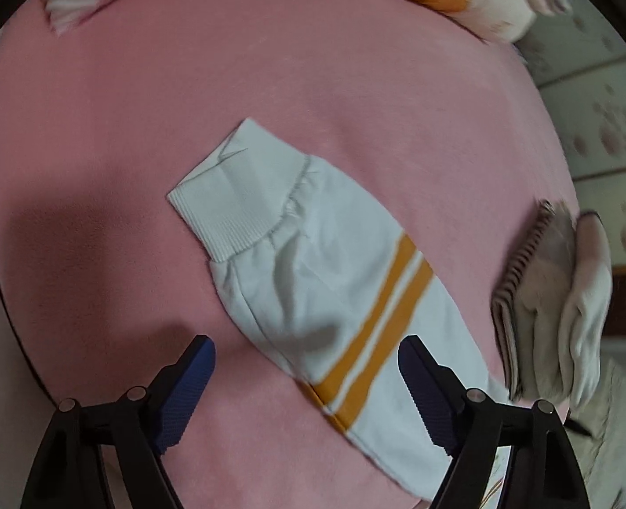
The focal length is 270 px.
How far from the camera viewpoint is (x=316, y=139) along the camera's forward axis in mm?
172

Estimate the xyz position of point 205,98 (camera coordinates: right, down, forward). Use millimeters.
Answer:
(-65, -97, 138)

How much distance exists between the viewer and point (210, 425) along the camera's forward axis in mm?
123

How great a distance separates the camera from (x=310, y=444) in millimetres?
150

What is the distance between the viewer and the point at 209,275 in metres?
0.133

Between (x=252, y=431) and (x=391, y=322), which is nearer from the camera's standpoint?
(x=252, y=431)

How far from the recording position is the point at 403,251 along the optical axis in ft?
0.615

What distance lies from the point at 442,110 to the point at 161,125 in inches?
11.30

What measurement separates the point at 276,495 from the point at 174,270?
170 mm

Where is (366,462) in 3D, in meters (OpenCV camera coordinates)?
(0.046, 0.168, 0.170)

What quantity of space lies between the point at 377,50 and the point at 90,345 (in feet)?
1.117

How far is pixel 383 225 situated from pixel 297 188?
0.217 feet

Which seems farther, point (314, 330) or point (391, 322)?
point (391, 322)

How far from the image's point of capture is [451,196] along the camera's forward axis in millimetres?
242

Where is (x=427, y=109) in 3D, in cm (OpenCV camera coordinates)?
(12.3, -15.6, 24.1)

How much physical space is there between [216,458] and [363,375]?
109 millimetres

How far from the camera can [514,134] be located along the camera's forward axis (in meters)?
0.393

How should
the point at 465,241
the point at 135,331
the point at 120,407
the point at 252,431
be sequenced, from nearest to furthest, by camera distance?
the point at 120,407 < the point at 135,331 < the point at 252,431 < the point at 465,241

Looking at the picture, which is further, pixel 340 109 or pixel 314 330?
pixel 340 109

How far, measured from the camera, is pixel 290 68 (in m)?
0.168

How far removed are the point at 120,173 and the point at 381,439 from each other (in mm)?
252

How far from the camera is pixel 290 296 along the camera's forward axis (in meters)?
0.139

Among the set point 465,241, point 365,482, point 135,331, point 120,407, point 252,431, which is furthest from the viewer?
point 465,241
